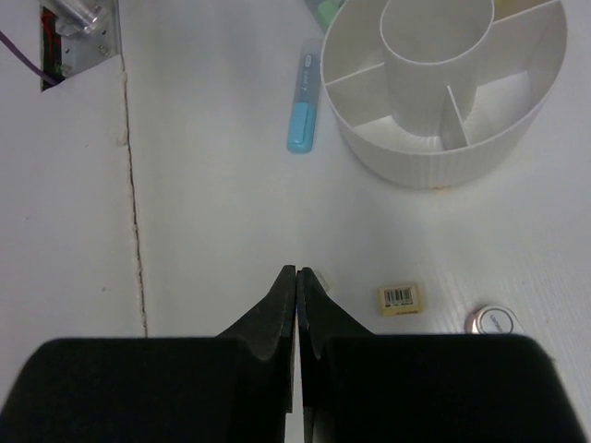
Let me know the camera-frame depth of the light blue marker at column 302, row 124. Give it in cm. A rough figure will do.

33 centimetres

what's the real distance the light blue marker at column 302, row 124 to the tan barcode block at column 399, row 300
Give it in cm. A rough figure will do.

18 centimetres

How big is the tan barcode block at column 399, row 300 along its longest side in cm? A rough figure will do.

3 centimetres

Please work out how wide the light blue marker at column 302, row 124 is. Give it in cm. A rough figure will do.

2 centimetres

